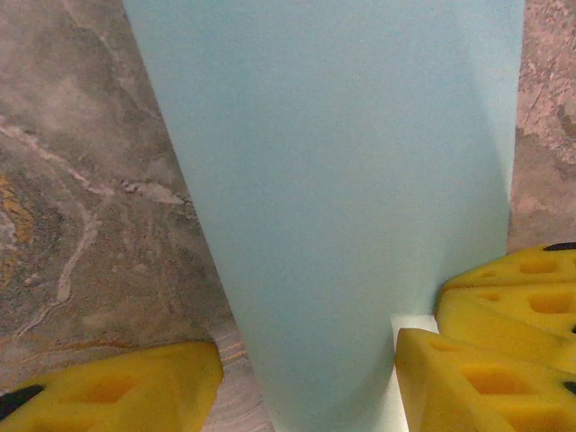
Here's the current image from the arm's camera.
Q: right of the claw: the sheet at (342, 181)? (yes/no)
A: Yes
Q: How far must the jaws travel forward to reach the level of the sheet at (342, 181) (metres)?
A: 0.009 metres
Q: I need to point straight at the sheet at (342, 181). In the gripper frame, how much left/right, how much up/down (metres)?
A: Right 0.010 metres / up 0.044 metres
